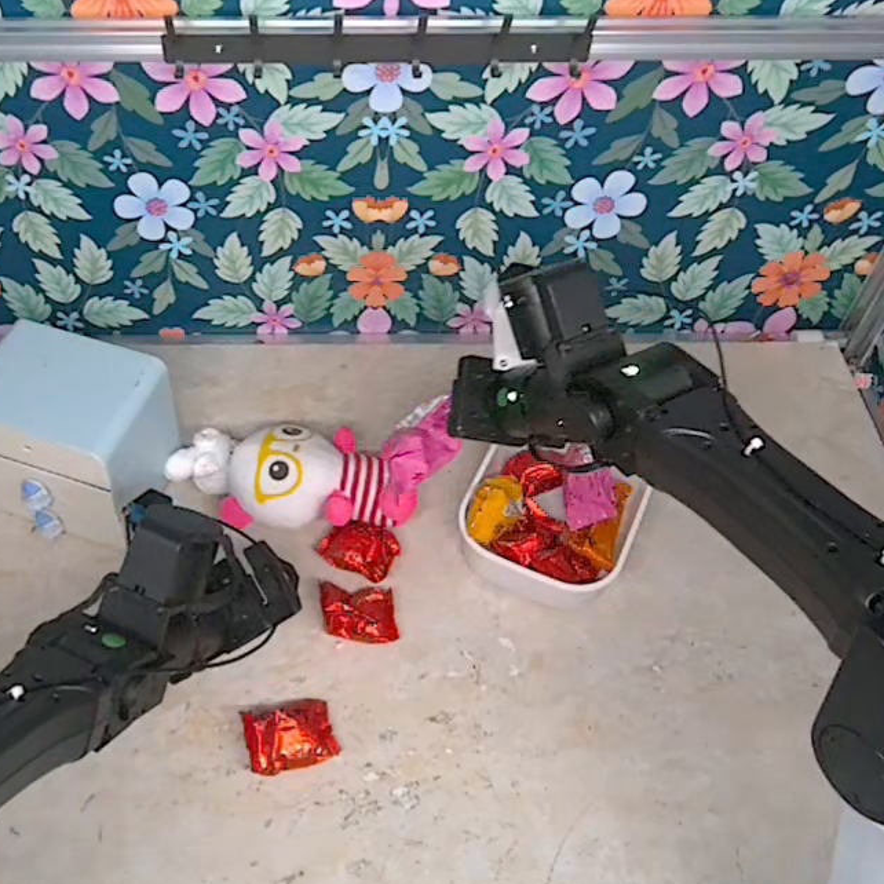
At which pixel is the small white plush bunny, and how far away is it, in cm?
(203, 460), 105.6 cm
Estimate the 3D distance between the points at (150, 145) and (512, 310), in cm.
51.3
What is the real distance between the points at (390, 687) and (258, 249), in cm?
52.2
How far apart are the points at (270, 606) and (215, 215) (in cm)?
50.5
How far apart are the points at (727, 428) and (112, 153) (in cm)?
71.9
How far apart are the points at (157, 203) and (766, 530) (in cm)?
76.4
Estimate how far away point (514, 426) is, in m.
0.778
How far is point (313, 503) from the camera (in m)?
1.014
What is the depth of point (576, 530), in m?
1.019
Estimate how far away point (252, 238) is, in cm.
115.4
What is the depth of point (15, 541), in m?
1.052
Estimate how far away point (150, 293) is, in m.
1.217
